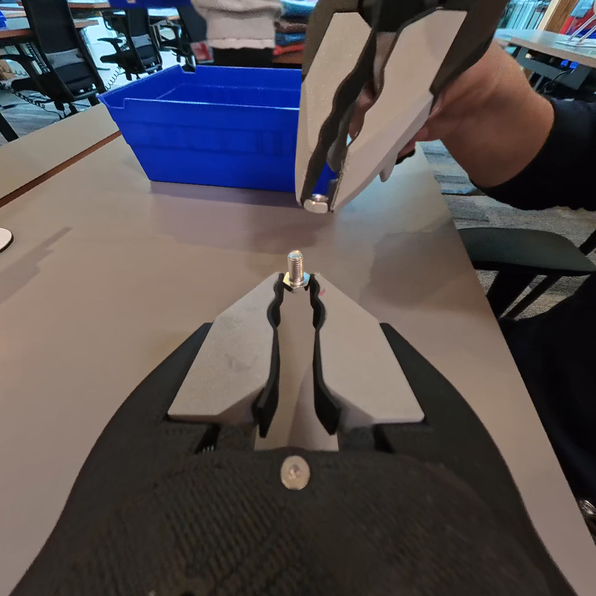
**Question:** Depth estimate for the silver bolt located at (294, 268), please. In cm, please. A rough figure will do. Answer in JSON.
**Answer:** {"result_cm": 13}

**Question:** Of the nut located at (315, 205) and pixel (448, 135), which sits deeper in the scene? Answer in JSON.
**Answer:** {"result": "pixel (448, 135)"}

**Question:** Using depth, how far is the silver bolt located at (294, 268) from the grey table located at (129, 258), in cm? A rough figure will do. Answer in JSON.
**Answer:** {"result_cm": 23}

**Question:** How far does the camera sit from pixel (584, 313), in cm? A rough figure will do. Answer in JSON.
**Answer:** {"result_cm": 25}

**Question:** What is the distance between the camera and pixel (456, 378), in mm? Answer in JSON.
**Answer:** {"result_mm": 188}

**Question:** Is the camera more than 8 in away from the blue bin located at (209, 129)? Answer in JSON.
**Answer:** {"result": true}

